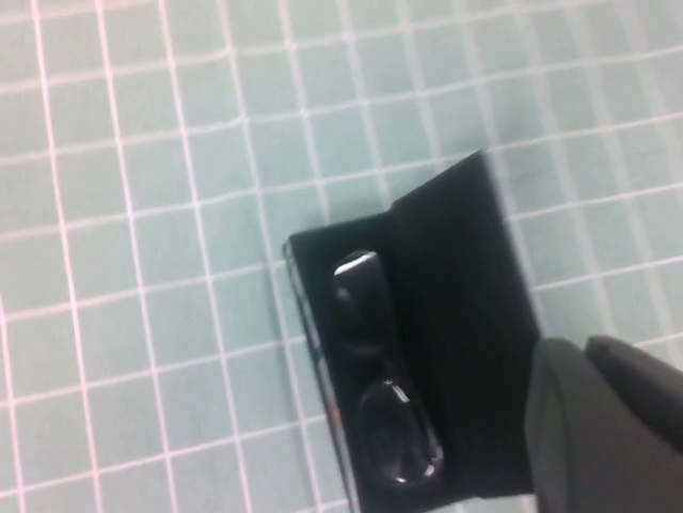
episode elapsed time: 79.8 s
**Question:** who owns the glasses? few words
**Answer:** Can't tell from the photo.

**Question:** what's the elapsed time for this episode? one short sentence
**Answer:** The elapsed time is 79.8 s.

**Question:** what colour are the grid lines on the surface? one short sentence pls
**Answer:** The grid lines are white.

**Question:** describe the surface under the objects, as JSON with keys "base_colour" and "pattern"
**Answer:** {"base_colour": "pale green", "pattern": "grid"}

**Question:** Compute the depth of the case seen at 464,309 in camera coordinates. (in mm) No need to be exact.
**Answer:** 340 millimeters

